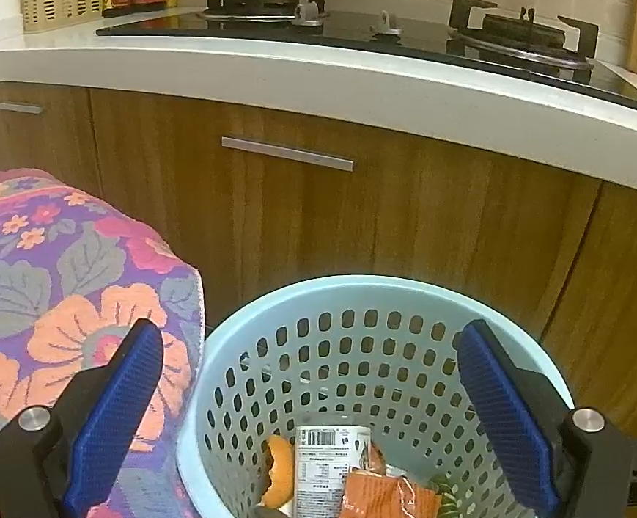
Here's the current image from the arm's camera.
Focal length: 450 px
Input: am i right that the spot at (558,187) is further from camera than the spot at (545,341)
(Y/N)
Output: N
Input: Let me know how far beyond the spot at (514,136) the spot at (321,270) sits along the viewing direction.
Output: 0.175m
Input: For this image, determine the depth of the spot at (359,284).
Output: 0.383m
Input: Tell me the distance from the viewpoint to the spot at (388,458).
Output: 0.473m
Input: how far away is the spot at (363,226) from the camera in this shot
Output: 0.456m
